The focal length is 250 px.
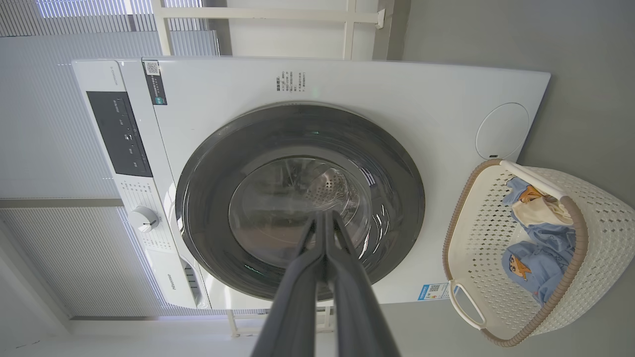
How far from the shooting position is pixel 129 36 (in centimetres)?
100.2

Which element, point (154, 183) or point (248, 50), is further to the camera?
point (248, 50)

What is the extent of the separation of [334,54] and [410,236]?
946 millimetres

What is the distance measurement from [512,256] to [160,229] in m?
0.683

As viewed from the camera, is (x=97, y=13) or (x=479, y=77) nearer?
(x=479, y=77)

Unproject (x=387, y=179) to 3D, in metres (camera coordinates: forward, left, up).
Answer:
(0.429, -0.126, -0.004)

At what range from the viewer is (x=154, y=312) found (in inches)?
67.84

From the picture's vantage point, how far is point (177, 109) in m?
0.390

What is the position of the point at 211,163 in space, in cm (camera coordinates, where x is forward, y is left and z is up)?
(39.4, 16.7, 2.2)

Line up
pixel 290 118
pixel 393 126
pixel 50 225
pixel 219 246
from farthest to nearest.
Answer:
pixel 50 225
pixel 219 246
pixel 393 126
pixel 290 118

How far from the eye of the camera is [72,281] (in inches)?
61.29

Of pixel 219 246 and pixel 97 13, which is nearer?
pixel 219 246

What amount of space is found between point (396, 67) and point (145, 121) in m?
0.414

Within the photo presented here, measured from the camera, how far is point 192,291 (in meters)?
0.591

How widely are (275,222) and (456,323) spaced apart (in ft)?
2.015

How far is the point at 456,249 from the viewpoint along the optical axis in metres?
0.529

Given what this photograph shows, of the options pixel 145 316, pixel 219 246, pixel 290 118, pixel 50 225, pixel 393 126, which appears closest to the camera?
pixel 290 118

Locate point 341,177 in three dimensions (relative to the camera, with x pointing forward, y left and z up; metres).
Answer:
(0.492, -0.051, 0.000)

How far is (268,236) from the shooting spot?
1.818 ft

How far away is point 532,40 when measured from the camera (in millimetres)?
457

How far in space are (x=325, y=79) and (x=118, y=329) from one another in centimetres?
222.6

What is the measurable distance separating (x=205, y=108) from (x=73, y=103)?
119.4cm

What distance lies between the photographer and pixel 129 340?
160.1 cm
